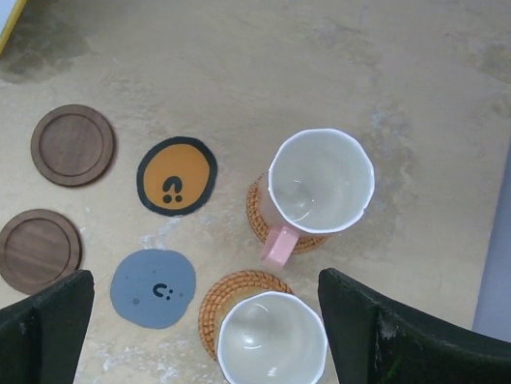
Would a person carrying the blue-grey coaster at pixel (154, 282) over to the pale yellow-green cup at pixel (271, 343) have to move it toward the right or the left side of the photo?
Answer: right
Horizontally, relative to the tan woven coaster at pixel (239, 285), is the blue-grey coaster at pixel (154, 282) left or right in the picture?
Answer: left
Answer down or up: on screen, which way is the tan woven coaster at pixel (239, 285) from the pale yellow-green cup at pixel (271, 343)?
Answer: up
The blue-grey coaster at pixel (154, 282) won't move. To reach it, does the pale yellow-green cup at pixel (271, 343) go up or down in the image?
Answer: up
